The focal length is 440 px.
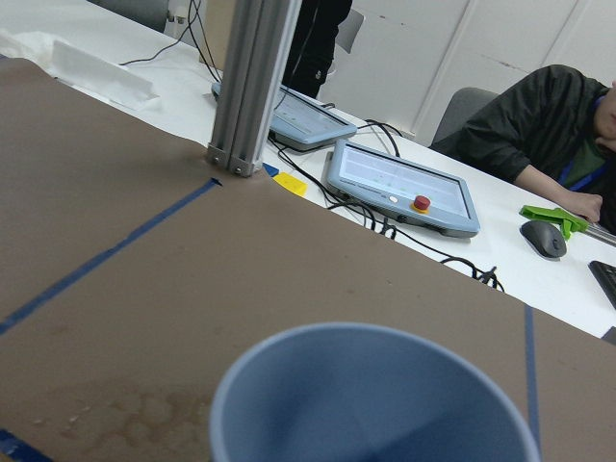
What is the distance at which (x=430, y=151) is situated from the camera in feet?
3.77

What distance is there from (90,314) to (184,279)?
0.273 feet

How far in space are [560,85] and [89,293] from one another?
4.045 ft

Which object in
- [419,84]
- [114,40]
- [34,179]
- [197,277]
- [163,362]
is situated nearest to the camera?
[163,362]

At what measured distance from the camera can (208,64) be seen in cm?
119.0

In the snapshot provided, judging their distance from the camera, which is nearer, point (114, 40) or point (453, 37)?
point (114, 40)

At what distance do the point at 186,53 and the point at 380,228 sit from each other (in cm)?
82.0

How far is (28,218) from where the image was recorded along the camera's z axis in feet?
1.33

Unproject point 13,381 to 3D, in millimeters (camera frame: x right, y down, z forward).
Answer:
(-189, 98, 284)

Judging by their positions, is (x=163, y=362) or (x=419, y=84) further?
(x=419, y=84)

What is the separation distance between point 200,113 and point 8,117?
1.485 feet

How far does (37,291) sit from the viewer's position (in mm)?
345

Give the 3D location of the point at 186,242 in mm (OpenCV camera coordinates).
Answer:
(-122, 13, 443)

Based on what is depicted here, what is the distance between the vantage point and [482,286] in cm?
53.6

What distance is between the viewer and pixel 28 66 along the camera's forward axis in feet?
2.14

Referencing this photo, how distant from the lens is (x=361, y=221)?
0.76 meters

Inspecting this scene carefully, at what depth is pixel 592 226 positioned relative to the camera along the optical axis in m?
1.05

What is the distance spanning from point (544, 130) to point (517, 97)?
11.2cm

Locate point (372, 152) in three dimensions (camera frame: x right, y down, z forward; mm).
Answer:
(137, -165, 955)

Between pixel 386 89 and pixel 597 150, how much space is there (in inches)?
51.83

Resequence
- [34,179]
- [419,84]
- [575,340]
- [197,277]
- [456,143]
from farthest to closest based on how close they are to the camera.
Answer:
[419,84], [456,143], [575,340], [34,179], [197,277]

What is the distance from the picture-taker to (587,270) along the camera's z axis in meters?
0.88
